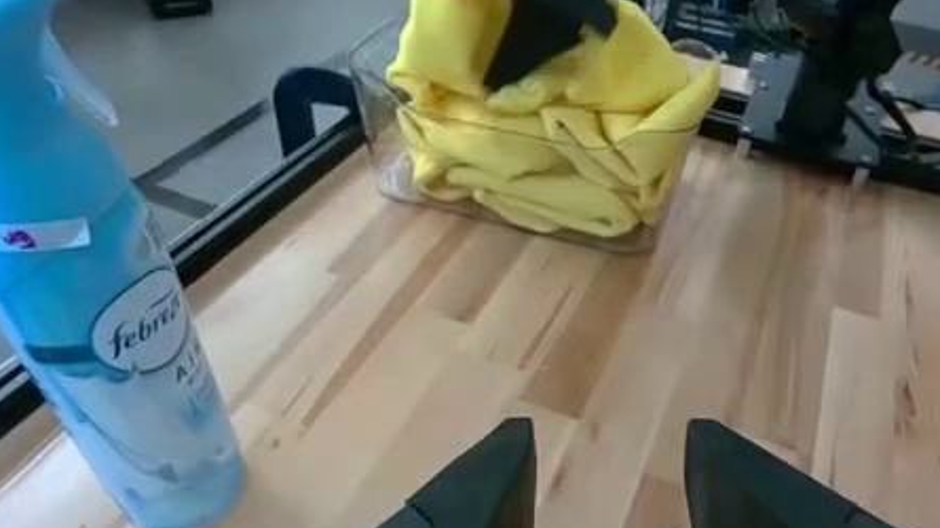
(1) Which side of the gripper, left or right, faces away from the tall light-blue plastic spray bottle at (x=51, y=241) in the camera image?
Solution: right
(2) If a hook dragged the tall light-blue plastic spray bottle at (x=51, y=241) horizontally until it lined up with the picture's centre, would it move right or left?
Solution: right
